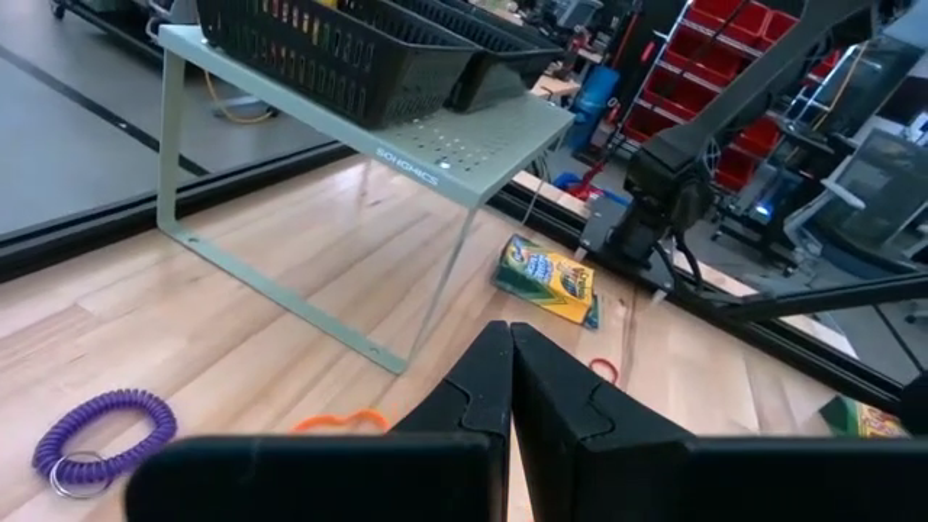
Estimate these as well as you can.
Laying a cloth over one half of the frame, left or right, which half leaves the purple coil uncovered?
=> right
The purple coil sits toward which compass direction, east or west, if this photo was taken with the camera level and looking south?
=> east
